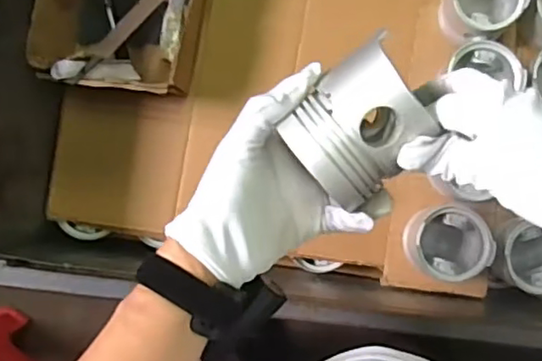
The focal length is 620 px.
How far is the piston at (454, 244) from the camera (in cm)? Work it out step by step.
Edges: (402, 244), (495, 244)
True size ≈ 11.0 cm
Apparent size = 495 - 402 = 93 px
Distance from the camera = focal length * true size / apparent size = 620 * 11.0 / 93 = 73.3 cm
